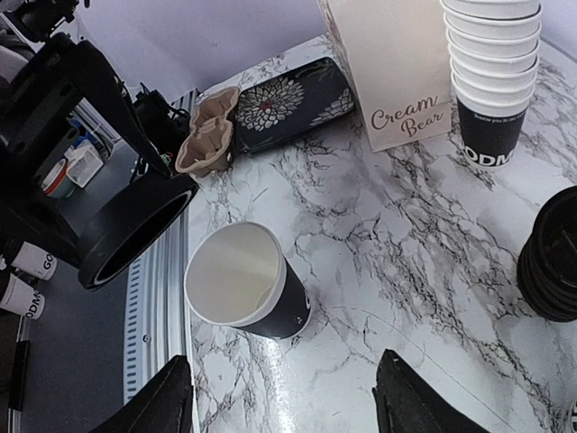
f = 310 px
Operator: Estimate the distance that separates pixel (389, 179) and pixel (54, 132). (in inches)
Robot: 13.2 inches
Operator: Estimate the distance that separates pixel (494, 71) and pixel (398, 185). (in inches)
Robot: 6.9 inches
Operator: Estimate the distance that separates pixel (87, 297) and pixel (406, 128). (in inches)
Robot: 22.5 inches
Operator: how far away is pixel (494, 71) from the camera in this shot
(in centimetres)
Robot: 18.9 centimetres
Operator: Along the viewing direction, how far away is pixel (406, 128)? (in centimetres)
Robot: 34.8 centimetres
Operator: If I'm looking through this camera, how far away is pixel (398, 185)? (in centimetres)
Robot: 34.1 centimetres
